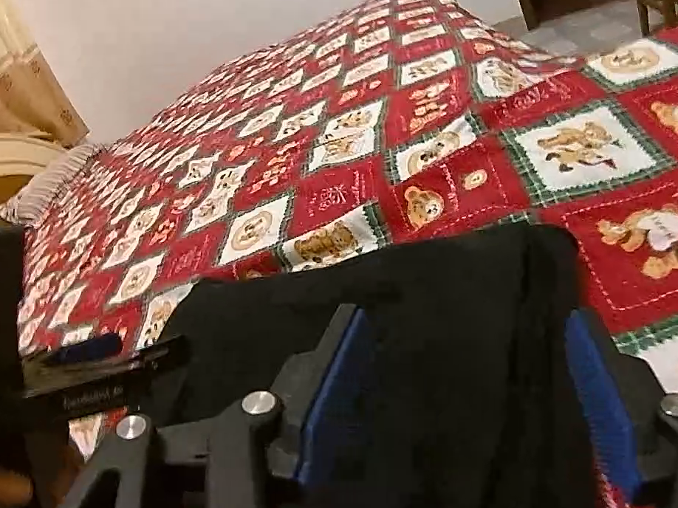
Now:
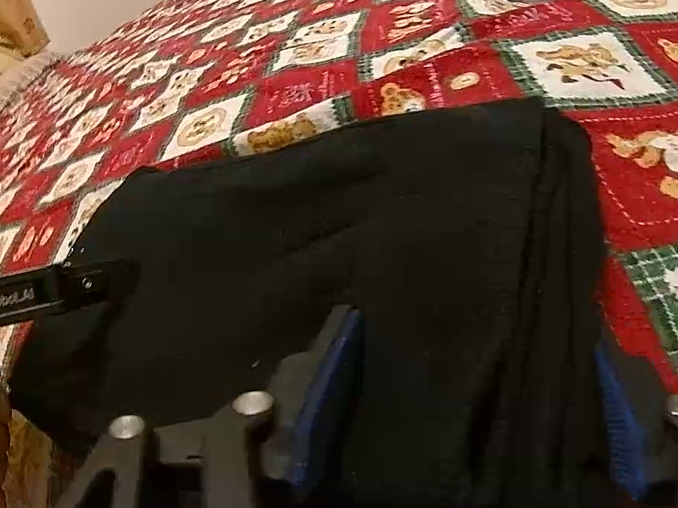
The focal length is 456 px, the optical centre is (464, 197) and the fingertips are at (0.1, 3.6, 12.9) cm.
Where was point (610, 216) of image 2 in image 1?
[596, 304]
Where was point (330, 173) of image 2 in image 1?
[362, 295]
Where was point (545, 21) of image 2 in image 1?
[546, 101]
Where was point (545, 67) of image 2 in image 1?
[544, 157]
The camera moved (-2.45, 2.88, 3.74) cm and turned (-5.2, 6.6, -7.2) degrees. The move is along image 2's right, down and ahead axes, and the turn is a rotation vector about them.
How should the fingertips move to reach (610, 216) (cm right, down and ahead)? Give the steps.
Same point in image 1: (596, 304)
Lens distortion: small
Without the rotation = (596, 304) rotated by (5.2, -6.6, 7.2) degrees = (528, 271)
Shift in x = 528 - 610 = -82 px
Pixels from centre = 528 - 464 = 64 px
Depth = (focal length * move right - pixels from centre * move ahead) / shift = (456 * (-2.45) - 64 * 3.74) / (-82) = (-1117.2 - 239.36) / (-82) = -1356.56 / (-82) = 16.5 cm
Right of the camera ≈ 5.5 cm
Down from the camera ≈ 0.7 cm
From the fingertips = (right, down, depth) - fingertips = (5.5, 0.7, 16.5) - (0.1, 3.6, 12.9) = (5.4, -2.9, 3.6) cm
Would the fingertips close on that exact spot? no
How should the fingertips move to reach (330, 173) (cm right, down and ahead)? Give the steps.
Same point in image 1: (362, 295)
Lens distortion: small
Without the rotation = (362, 295) rotated by (5.2, -6.6, 7.2) degrees = (298, 238)
Shift in y = 238 - 173 = 65 px
Pixels from centre = 238 - 197 = 41 px
Depth = (focal length * move down - pixels from centre * move ahead) / shift = (456 * 2.88 - 41 * 3.74) / 65 = (1313.28 - 153.34) / 65 = 1159.94 / 65 = 17.8 cm
Right of the camera ≈ -5.4 cm
Down from the camera ≈ -1.0 cm
From the fingertips = (right, down, depth) - fingertips = (-5.4, -1.0, 17.8) - (0.1, 3.6, 12.9) = (-5.5, -4.6, 4.9) cm
Would the fingertips close on that exact spot? no
